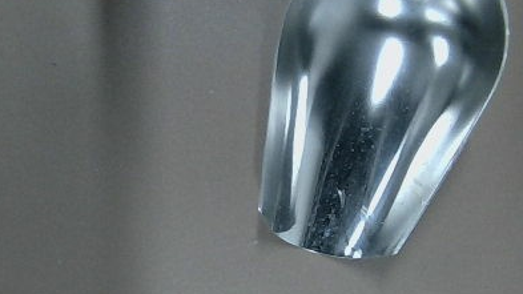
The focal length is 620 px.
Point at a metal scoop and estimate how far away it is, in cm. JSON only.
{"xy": [393, 51], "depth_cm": 27.8}
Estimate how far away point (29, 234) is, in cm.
30.8
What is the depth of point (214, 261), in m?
0.311
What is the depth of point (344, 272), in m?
0.312
